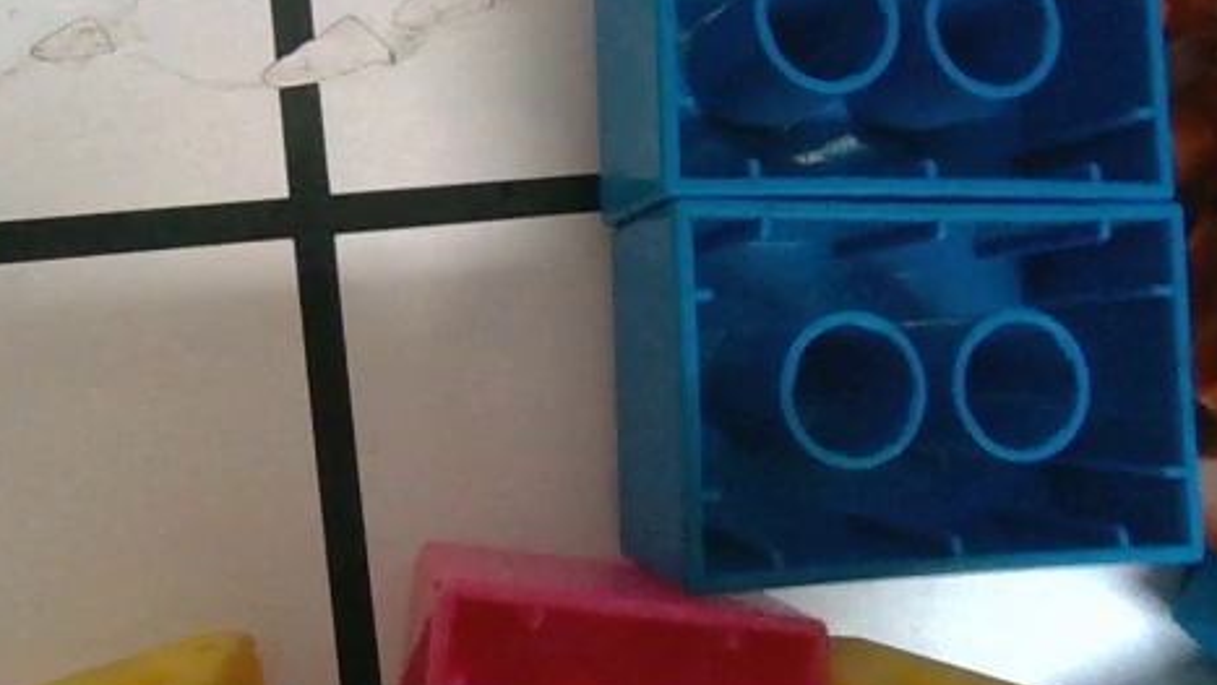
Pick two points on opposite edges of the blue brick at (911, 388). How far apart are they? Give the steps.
Actual size: about 5.0 cm
Edge pixels: (619, 398), (1187, 380)
Size in pixels = sqrt((1187 - 619)^2 + (398 - 380)^2) = 568 px
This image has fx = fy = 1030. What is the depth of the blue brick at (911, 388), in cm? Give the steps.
Depth = focal length * actual size / size in pixels = 1030 * 5.0 / 568 = 9.1 cm
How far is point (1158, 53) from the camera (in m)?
0.091
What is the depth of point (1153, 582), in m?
0.114
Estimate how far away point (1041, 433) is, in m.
0.090
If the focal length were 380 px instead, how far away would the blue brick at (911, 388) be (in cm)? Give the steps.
Depth = focal length * actual size / size in pixels = 380 * 5.0 / 568 = 3.3 cm
